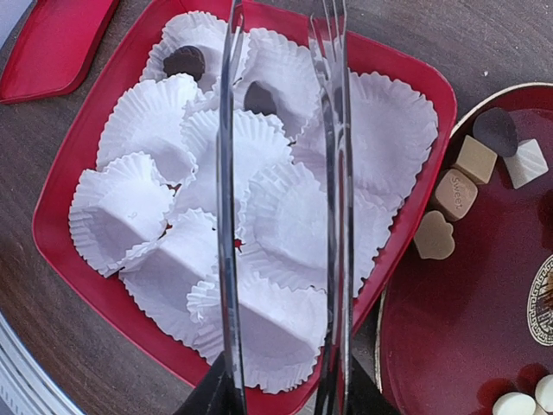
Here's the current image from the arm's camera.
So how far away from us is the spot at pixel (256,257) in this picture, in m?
0.159
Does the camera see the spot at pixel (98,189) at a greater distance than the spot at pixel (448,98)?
Yes.
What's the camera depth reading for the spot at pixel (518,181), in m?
0.145
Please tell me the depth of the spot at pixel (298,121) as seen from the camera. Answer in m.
0.161
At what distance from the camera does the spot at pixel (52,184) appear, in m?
0.139
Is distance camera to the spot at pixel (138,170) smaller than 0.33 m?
Yes.
